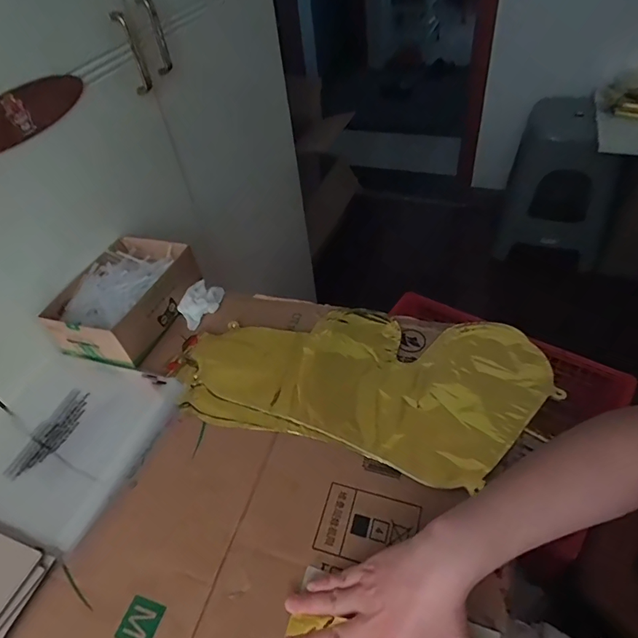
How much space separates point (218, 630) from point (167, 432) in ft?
0.707

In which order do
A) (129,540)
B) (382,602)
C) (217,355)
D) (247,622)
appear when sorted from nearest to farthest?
(382,602), (247,622), (129,540), (217,355)

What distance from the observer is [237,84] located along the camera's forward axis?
116.4cm

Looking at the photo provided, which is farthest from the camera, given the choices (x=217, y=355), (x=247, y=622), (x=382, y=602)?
(x=217, y=355)

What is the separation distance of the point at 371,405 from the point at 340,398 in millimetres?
36

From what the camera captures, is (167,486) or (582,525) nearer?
(582,525)

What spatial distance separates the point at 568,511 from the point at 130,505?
410 mm

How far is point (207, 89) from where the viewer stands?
1.183 m

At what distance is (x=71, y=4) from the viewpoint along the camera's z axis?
24.91 inches

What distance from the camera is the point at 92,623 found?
15.57 inches

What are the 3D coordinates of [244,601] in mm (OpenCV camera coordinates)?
(-66, 248, 396)

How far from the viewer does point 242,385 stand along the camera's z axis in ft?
1.827

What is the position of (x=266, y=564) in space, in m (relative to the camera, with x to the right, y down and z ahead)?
(-0.048, 0.225, 0.414)

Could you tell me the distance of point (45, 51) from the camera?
0.681 meters

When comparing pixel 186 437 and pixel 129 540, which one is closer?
pixel 129 540

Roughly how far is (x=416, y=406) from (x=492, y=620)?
20.8 centimetres

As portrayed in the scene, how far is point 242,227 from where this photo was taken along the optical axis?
55.02 inches

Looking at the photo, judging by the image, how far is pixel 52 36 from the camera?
66.8 centimetres

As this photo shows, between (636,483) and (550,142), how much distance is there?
6.282ft

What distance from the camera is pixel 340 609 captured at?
1.229ft

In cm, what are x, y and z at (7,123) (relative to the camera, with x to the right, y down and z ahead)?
(-35.1, -22.1, 50.9)

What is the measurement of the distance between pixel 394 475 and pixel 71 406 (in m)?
0.405

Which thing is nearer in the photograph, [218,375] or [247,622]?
[247,622]
